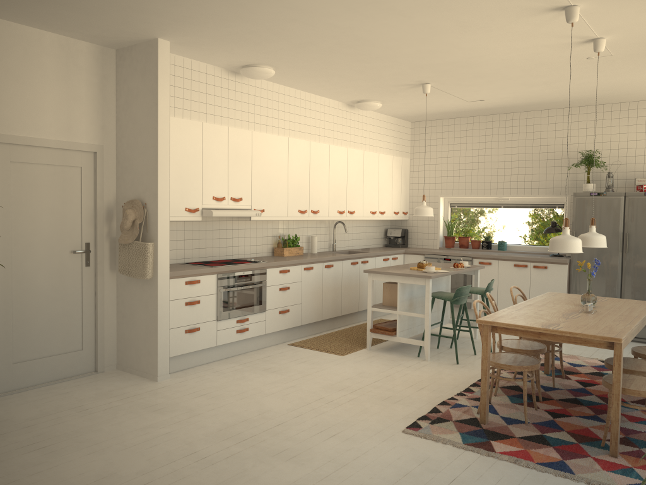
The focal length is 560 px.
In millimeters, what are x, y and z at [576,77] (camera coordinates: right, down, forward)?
(2624, -1660, 5795)

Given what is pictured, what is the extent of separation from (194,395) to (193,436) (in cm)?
84

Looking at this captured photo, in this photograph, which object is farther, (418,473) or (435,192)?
(435,192)

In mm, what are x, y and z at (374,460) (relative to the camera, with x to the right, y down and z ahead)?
(307, 1325, 3339)

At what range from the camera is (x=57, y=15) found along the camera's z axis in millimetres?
4147

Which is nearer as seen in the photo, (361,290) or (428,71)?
(428,71)

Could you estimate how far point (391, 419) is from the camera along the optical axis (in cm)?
401

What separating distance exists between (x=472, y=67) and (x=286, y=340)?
348 cm

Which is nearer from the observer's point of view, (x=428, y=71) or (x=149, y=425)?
(x=149, y=425)

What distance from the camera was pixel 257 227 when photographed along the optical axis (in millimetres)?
6574

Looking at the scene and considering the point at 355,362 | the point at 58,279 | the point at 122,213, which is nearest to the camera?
the point at 58,279

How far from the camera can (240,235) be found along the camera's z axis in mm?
6356

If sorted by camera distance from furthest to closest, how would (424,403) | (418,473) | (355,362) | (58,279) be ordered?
(355,362) → (58,279) → (424,403) → (418,473)

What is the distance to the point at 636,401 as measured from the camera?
4442 mm

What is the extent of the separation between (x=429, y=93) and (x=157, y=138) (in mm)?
3407

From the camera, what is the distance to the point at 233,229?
20.6ft

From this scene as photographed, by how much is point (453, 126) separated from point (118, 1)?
5631 millimetres

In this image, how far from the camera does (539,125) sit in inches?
300

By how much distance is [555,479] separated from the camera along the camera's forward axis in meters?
3.14

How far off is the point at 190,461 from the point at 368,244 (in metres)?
5.60

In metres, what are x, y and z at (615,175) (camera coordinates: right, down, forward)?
(3.70, -0.79, 7.08)

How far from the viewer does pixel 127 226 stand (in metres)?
4.80

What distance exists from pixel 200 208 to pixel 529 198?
15.6 ft
